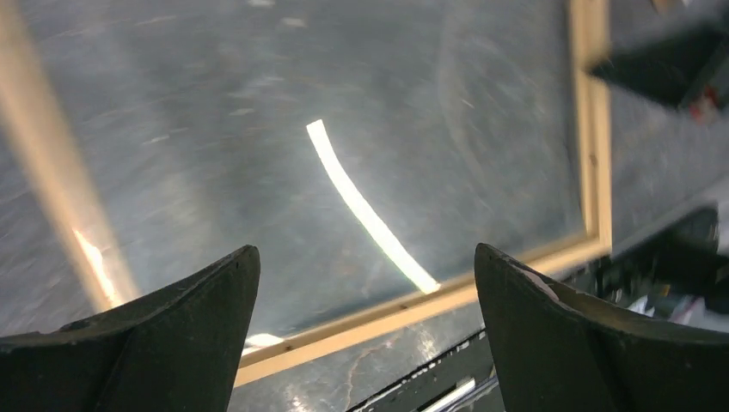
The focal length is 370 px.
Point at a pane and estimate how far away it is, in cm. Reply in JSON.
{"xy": [196, 81], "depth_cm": 25.3}
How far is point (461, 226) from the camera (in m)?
0.354
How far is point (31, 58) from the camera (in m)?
0.221
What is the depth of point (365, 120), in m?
0.299
